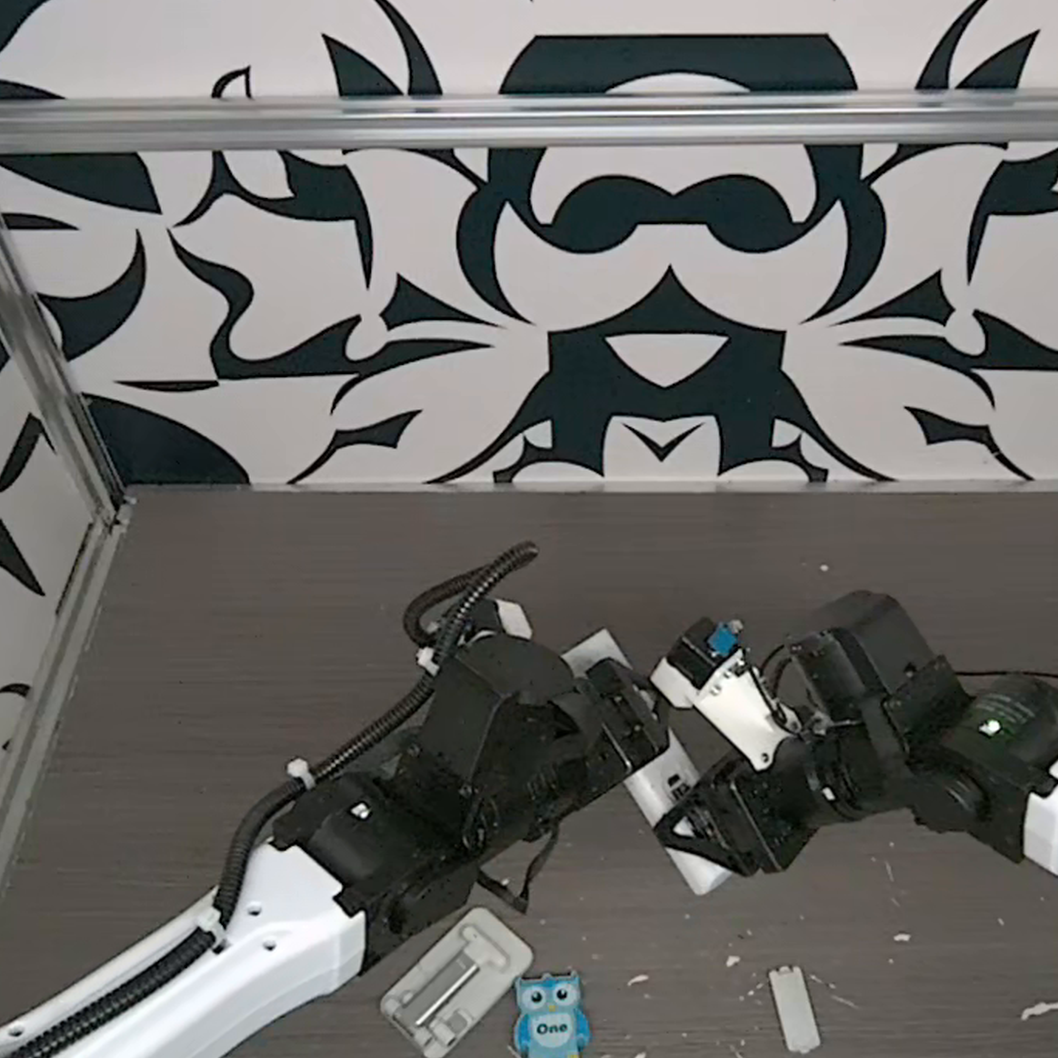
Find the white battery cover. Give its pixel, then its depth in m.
(455, 984), 0.877 m
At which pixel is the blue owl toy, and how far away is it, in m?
(552, 1026), 0.857 m
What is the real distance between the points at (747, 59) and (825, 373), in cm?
32.2
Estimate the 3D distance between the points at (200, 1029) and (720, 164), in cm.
80.0
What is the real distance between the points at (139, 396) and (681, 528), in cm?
56.5
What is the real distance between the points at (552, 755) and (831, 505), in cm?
68.8
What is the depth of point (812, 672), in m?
0.637
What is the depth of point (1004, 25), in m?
0.904
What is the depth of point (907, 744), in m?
0.609
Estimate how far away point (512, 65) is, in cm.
93.5
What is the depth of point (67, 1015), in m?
0.457
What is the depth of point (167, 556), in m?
1.241
